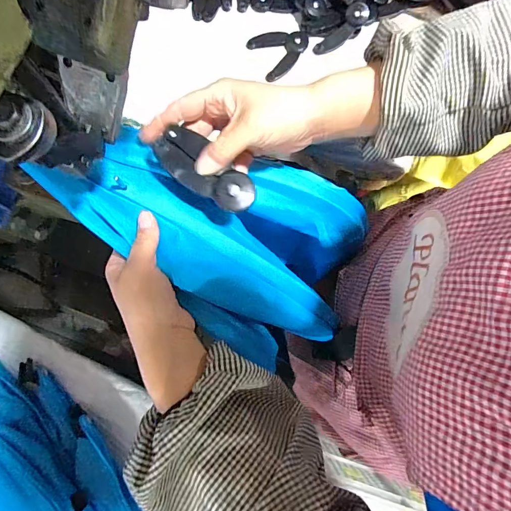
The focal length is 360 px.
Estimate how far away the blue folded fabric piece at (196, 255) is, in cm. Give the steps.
Edge pixels: (24, 163), (331, 340)
True size ≈ 34.0 cm
Size in pixels = √((331 − 24)² + (340 − 163)²) = 354 px
Distance from the camera = focal length × true size ÷ size in pixels = 360 × 34.0 ÷ 354 = 34.6 cm
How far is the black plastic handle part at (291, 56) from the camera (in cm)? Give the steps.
Edge pixels: (246, 46), (308, 38)
True size ≈ 9.8 cm
Size in pixels = √((308 − 246)² + (46 − 38)²) = 63 px
Distance from the camera = focal length × true size ÷ size in pixels = 360 × 9.8 ÷ 63 = 56.0 cm
